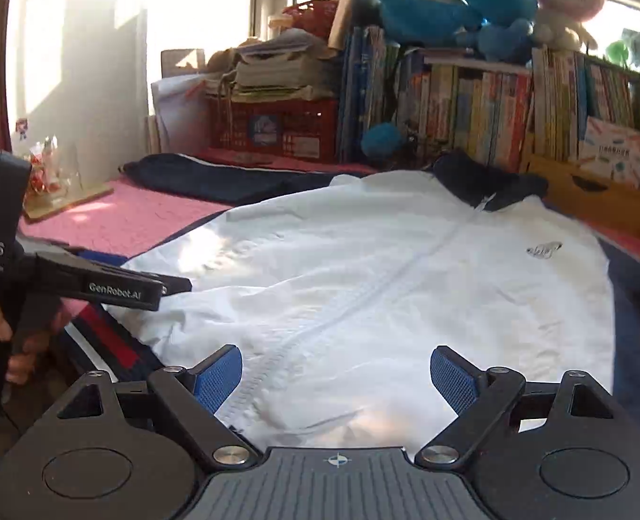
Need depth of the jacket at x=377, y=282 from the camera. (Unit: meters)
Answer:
In camera coordinates, the jacket at x=377, y=282 has a depth of 0.281 m.
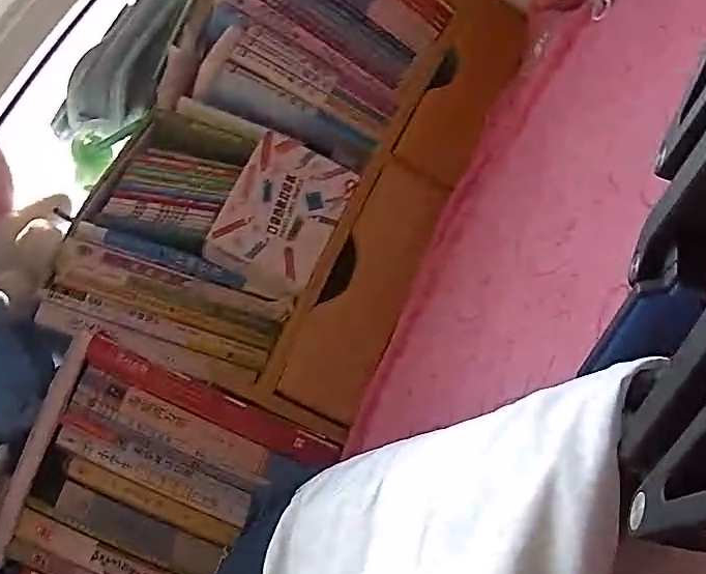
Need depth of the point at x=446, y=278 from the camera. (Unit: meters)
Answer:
In camera coordinates, the point at x=446, y=278 has a depth of 0.583 m.
